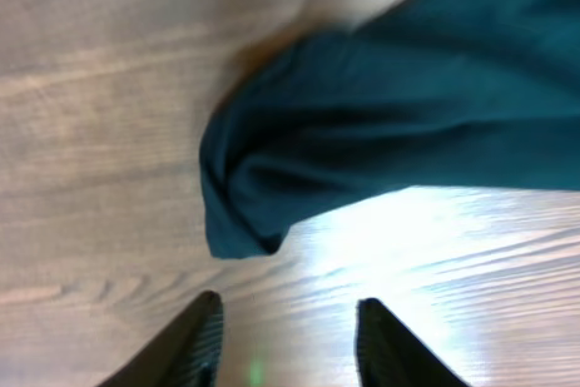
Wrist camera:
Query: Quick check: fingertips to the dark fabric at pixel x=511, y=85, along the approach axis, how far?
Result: Approx. 12.4 centimetres.
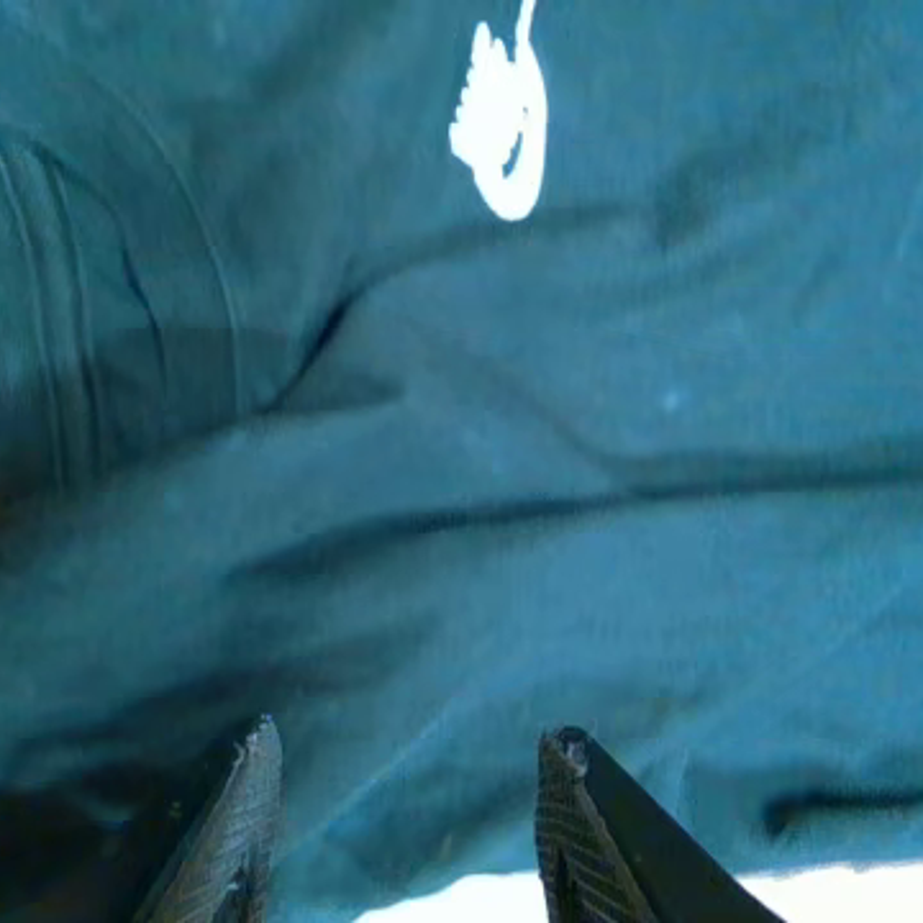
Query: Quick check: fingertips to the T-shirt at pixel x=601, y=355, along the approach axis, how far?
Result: Approx. 13.5 centimetres.
